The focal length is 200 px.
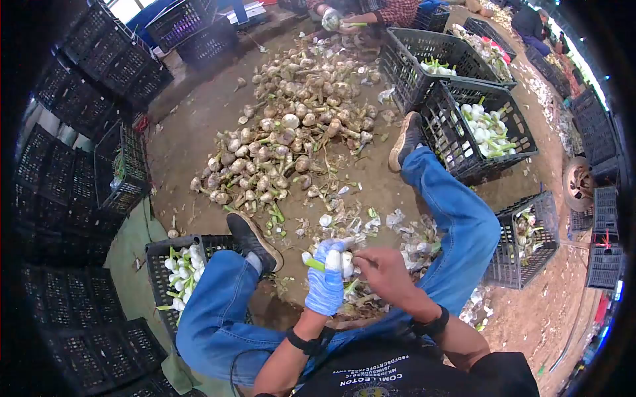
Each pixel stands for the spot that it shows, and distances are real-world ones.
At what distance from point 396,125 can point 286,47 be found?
769 mm

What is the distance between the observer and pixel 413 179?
2.136ft

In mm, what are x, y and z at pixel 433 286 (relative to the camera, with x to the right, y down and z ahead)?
(259, 193, 394)

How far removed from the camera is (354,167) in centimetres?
74.2

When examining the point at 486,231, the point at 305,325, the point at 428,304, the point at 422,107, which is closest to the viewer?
the point at 428,304

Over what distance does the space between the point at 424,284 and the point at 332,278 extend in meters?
0.26

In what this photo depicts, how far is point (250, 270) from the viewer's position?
0.56m

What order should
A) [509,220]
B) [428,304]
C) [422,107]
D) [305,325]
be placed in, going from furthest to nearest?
1. [422,107]
2. [509,220]
3. [305,325]
4. [428,304]

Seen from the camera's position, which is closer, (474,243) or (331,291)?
(331,291)

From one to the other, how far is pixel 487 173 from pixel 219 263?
3.717 feet

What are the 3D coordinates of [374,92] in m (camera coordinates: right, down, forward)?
(0.232, -0.496, 0.789)

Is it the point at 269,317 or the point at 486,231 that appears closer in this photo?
the point at 486,231

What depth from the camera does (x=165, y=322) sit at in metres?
0.47

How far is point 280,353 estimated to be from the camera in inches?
12.14

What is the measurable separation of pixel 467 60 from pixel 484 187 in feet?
2.20

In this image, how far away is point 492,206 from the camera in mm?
694

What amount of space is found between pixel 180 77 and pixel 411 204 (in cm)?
137.2

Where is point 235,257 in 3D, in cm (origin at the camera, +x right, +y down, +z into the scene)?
(-25.9, 16.2, 55.9)

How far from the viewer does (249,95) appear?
841mm

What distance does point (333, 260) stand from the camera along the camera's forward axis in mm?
315

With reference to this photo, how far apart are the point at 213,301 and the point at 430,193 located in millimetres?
646

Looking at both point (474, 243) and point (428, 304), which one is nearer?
point (428, 304)

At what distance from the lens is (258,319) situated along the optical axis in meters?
0.67
